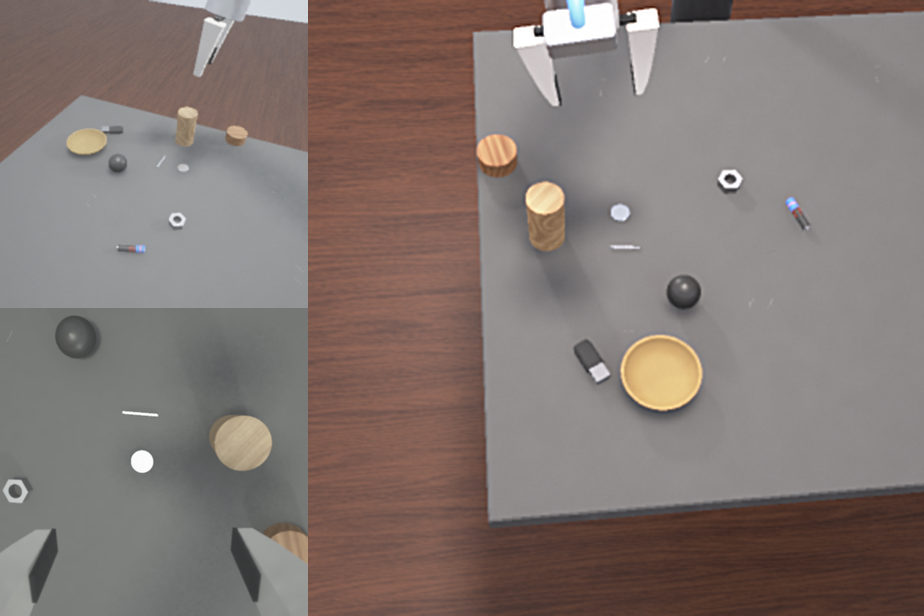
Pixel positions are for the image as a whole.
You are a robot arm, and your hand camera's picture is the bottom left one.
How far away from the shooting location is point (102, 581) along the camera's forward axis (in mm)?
385

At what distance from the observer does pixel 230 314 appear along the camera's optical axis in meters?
0.33

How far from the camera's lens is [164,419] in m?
0.35

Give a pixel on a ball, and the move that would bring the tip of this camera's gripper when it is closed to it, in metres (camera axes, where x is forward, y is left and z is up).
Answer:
(75,336), offset (0.165, 0.068, 0.149)

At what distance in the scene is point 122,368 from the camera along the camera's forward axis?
0.35 meters

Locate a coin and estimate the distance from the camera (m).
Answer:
(142, 461), 0.358 m

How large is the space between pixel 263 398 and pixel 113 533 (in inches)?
8.35

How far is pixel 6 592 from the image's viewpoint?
0.10m

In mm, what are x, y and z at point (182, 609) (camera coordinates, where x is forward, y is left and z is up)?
(380, -32, -165)

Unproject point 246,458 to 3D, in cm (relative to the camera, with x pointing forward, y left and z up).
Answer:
(26.8, -7.2, 0.3)

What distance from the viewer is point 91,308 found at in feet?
1.13

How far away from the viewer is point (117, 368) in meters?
0.35

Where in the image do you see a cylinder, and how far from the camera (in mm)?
(240, 441), 267 mm

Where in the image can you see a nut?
(12, 493)

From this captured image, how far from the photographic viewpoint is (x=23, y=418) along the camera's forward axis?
36.8cm
